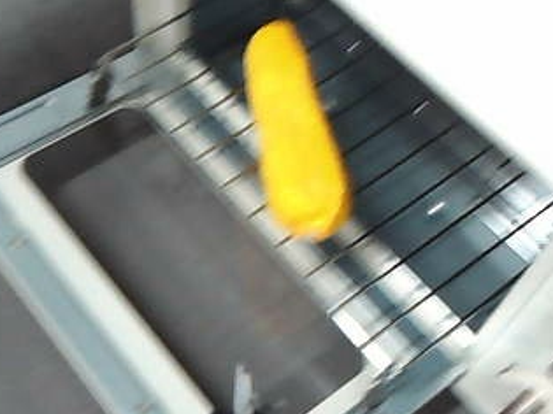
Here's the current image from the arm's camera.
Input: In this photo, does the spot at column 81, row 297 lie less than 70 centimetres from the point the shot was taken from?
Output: Yes.
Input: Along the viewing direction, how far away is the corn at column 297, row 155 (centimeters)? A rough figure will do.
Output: 39 centimetres.
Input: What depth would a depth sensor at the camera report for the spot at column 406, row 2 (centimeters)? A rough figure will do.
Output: 33 centimetres.
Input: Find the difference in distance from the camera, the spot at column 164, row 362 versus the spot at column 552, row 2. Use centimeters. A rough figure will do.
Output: 7 centimetres.
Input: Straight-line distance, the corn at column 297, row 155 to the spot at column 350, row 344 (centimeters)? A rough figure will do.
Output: 13 centimetres.
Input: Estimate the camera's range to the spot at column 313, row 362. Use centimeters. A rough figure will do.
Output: 46 centimetres.
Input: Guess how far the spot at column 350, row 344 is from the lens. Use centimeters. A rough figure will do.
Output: 46 centimetres.
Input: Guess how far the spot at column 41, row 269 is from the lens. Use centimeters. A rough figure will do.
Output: 43 centimetres.
